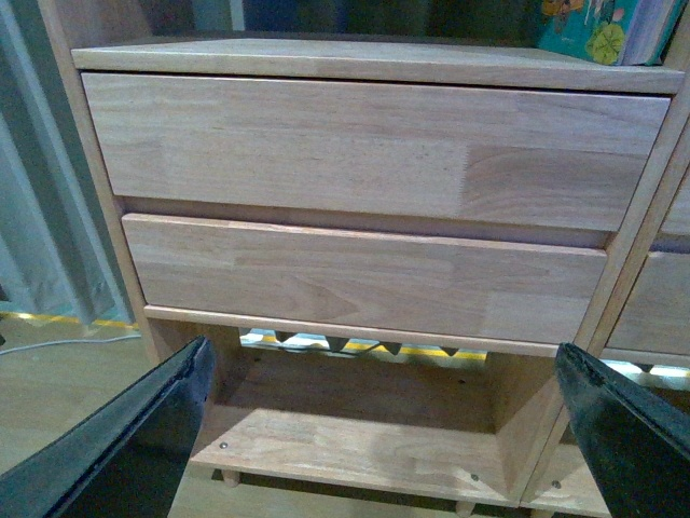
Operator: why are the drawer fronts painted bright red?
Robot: they aren't red, they're a pale wood with the grain showing.
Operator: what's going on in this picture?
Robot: two dark gripper fingers reach in from the bottom corners in front of a pale wooden unit with two closed drawers above an open, empty lower shelf.
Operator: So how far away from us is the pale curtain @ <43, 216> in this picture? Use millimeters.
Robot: Close to 1032 millimeters.
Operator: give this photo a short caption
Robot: gripper facing a wooden drawer unit
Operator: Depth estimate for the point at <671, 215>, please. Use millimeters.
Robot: The point at <671, 215> sits about 416 millimeters away.
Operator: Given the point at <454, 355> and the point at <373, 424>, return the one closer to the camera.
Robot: It's the point at <373, 424>.
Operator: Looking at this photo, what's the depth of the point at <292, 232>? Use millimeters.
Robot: That's 480 millimeters.
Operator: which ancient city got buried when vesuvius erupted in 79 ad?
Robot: pompeii was buried under ash and pumice in that eruption.
